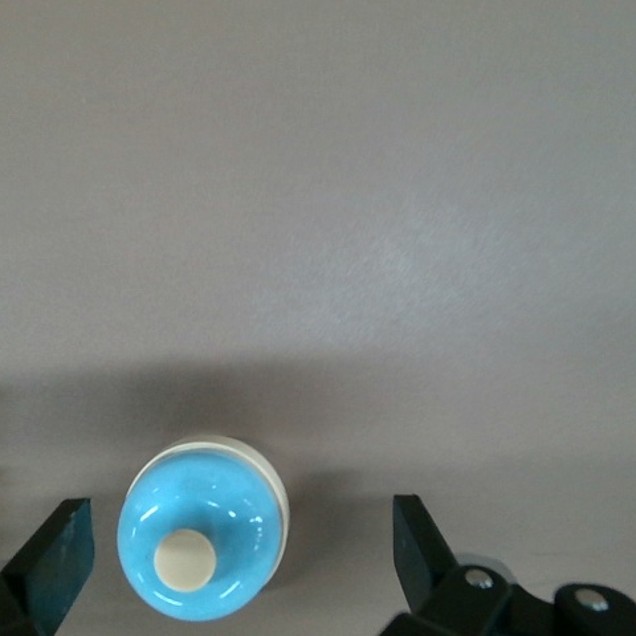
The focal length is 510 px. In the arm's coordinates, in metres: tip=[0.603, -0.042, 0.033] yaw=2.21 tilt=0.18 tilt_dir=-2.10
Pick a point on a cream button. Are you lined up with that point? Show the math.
Cream button: at (204, 546)
Going straight down, the gripper lands at: (246, 495)
Error right in the image ≈ -0.012 m
Error up in the image ≈ -0.012 m
Image right, in the arm's axes = (cos(yaw), sin(yaw)) = (cos(2.21), sin(2.21)) = (-0.597, 0.803)
Image up, in the arm's axes = (-sin(yaw), cos(yaw)) = (-0.803, -0.597)
Move = error right × image right + error up × image up = -0.012 × (-0.597, 0.803) + (-0.012) × (-0.803, -0.597) = (0.017, -0.002) m
New position = tip + move = (0.603, -0.042) + (0.017, -0.002) = (0.620, -0.044) m
Distance to move = √(0.017² + (-0.002)²) = 0.017 m
Lined up (within 0.02 m)? 0.017 < 0.02, so yes
